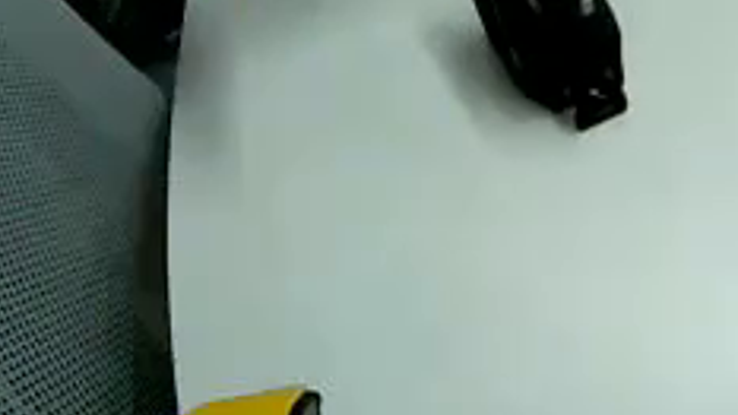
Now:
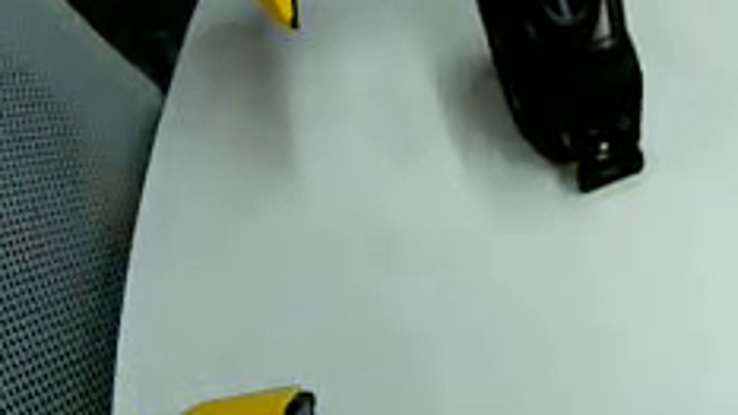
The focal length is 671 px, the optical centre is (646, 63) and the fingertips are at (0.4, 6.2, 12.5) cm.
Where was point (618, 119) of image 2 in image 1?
[604, 71]
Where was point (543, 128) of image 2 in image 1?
[542, 83]
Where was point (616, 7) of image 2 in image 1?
out of view
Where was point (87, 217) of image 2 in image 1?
[113, 213]
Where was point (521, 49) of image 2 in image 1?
[521, 16]
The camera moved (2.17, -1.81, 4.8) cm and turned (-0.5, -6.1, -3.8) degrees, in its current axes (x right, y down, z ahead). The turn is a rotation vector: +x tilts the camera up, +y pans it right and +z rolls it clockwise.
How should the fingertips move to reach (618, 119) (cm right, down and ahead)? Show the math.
Same point in image 1: (604, 71)
Lens distortion: small
With the camera's turn undone = (604, 71) rotated by (0.5, 6.1, 3.8) degrees = (675, 65)
Shift in x = 675 - 618 = 57 px
Pixels from centre = 675 - 646 = 29 px
Depth = (focal length · move right - pixels from centre · move ahead) / shift = (671 · 2.17 - 29 · 4.8) / 57 = (1456.07 - 139.2) / 57 = 1316.87 / 57 = 23.1 cm
Right of the camera = (x - centre x) · depth / focal length = (618 - 646) · 23.1 / 671 = -1.0 cm
Down from the camera = (y - centre y) · depth / focal length = (119 - 63) · 23.1 / 671 = 1.9 cm
From the fingertips = (right, down, depth) - fingertips = (-1.0, 1.9, 23.1) - (0.4, 6.2, 12.5) = (-1.4, -4.3, 10.6) cm
Would the fingertips close on that exact spot? no
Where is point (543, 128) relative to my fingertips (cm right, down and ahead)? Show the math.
Same point in image 1: (542, 83)
Lens distortion: small
With the camera's turn undone = (542, 83) rotated by (0.5, 6.1, 3.8) degrees = (613, 72)
Shift in x = 613 - 543 = 70 px
Pixels from centre = 613 - 646 = -33 px
Depth = (focal length · move right - pixels from centre · move ahead) / shift = (671 · 2.17 - (-33) · 4.8) / 70 = (1456.07 - (-158.4)) / 70 = 1614.47 / 70 = 23.1 cm
Right of the camera = (x - centre x) · depth / focal length = (543 - 646) · 23.1 / 671 = -3.5 cm
Down from the camera = (y - centre y) · depth / focal length = (128 - 63) · 23.1 / 671 = 2.2 cm
From the fingertips = (right, down, depth) - fingertips = (-3.5, 2.2, 23.1) - (0.4, 6.2, 12.5) = (-3.9, -4.0, 10.6) cm
Would the fingertips close on that exact spot? no
